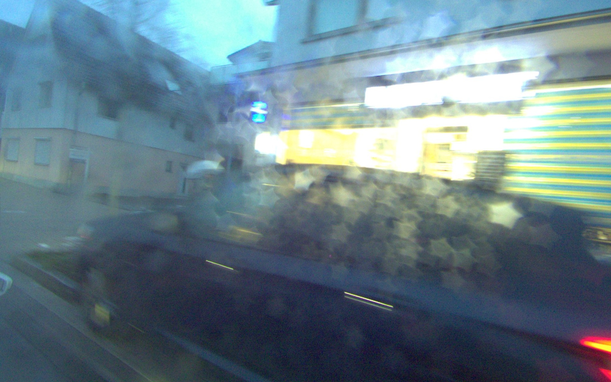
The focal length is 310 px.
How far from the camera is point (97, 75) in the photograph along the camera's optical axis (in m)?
4.38

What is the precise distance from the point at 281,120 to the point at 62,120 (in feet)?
41.7

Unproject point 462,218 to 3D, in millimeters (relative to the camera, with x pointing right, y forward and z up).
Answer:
(782, 1577, -92)

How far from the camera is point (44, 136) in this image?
15373mm

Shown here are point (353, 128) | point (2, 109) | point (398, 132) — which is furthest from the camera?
point (2, 109)

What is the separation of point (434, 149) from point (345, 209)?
921 centimetres

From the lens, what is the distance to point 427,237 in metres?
1.56

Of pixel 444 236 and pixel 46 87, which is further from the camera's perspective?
pixel 46 87

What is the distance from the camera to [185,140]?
1986 cm

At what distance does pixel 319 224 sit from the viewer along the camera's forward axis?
189 cm

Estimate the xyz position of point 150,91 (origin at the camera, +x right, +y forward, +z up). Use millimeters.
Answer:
(-2491, 4994, 1654)

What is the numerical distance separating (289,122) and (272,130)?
0.44 meters

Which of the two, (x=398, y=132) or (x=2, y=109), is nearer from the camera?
(x=398, y=132)

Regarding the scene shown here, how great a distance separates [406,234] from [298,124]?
19.0 feet

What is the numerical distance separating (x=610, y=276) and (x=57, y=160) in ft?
60.9

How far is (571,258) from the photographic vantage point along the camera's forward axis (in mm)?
1304

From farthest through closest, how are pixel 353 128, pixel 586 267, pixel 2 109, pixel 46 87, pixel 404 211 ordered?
1. pixel 2 109
2. pixel 46 87
3. pixel 353 128
4. pixel 404 211
5. pixel 586 267

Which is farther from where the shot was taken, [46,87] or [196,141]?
[196,141]

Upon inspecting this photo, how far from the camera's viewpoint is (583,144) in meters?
4.47

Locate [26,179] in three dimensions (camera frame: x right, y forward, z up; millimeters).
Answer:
(-14511, 16231, 1002)

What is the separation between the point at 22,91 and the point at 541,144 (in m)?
22.8

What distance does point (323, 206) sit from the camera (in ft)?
6.16

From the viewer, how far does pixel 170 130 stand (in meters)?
18.9
